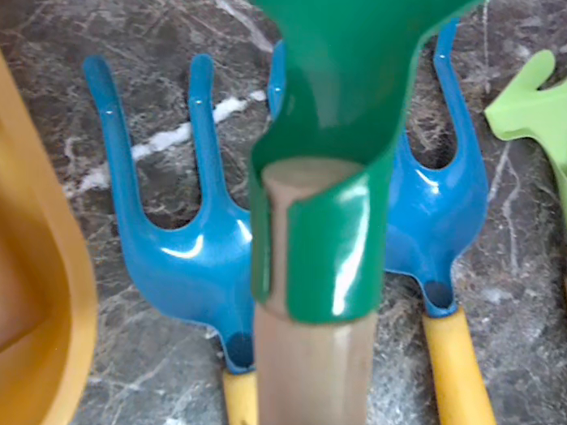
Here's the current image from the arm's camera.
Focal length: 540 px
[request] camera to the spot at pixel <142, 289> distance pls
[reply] Maybe 0.199 m.
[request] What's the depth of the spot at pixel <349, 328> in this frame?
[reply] Maybe 0.073 m.
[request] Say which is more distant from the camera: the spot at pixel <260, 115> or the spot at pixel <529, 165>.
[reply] The spot at pixel <529, 165> is further.
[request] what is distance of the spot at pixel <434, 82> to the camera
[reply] I'd estimate 0.233 m.
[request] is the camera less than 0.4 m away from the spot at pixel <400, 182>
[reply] yes
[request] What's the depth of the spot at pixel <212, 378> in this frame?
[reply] Somewhere near 0.217 m.
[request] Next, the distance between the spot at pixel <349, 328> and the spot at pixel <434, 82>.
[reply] It comes to 0.183 m.
